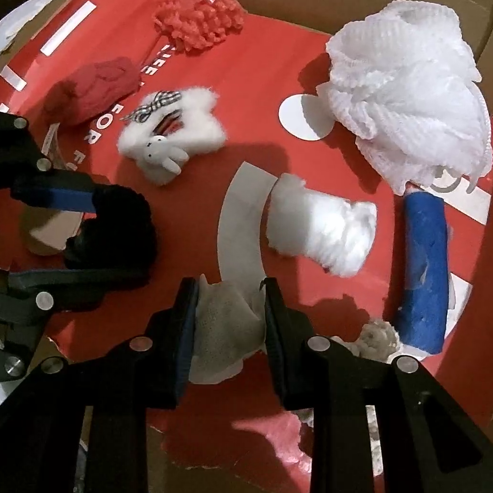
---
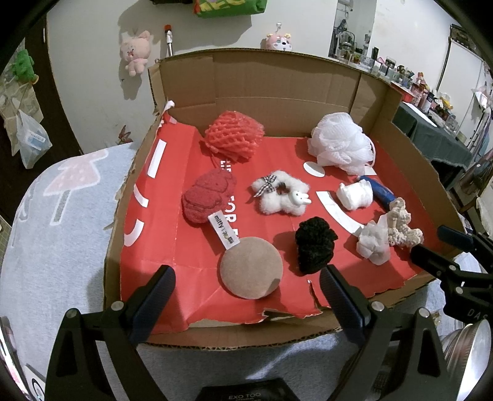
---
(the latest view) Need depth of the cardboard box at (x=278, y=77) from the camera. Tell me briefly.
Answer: The cardboard box at (x=278, y=77) has a depth from the camera of 19.7 cm.
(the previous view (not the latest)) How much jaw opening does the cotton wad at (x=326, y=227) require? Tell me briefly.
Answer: To fit around the cotton wad at (x=326, y=227), the fingers should spread 2.8 cm.
